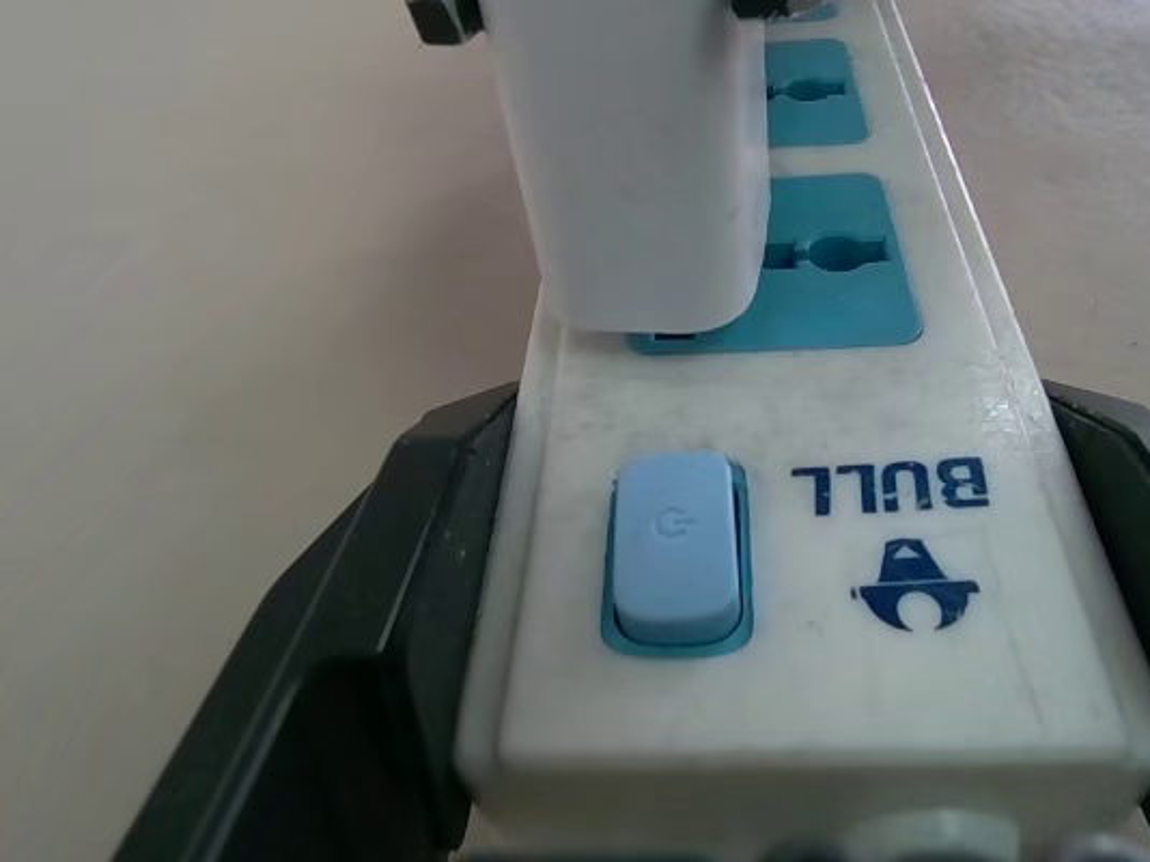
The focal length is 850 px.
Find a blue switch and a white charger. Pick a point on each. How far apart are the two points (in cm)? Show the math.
Blue switch: pixel (679, 546), depth ~ 7.4 cm
White charger: pixel (621, 63), depth ~ 6.6 cm
Offset across the image ~ 4.0 cm
Depth offset = 7.4 - 6.6 = 0.8 cm
Straight-line distance = sqrt(offset across the image**2 + depth offset**2) = sqrt(4.0**2 + 0.8**2) = 4.1 cm
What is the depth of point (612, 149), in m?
0.07
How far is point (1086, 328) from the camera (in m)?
0.13
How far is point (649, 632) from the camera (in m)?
0.07
